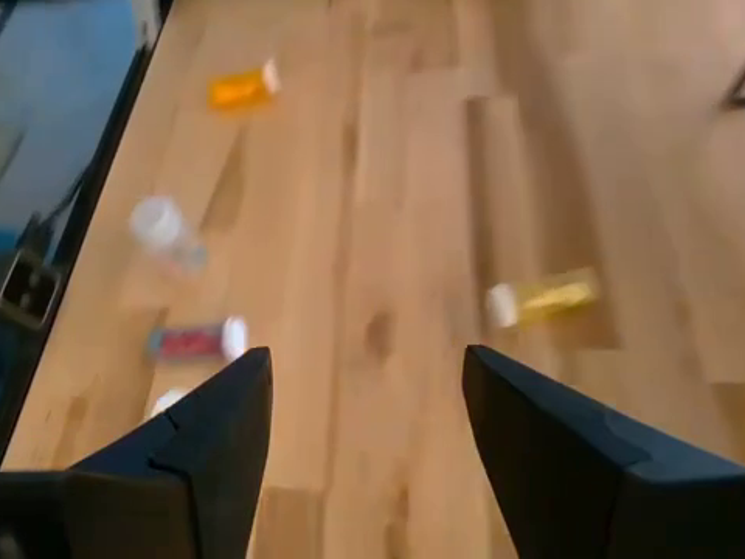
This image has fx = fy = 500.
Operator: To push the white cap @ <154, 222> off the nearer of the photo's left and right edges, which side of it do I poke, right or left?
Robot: right
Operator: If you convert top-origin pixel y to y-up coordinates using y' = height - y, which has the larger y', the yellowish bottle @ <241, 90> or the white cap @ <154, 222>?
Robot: the yellowish bottle
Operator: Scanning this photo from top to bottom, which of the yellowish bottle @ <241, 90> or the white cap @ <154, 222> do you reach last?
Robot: the white cap
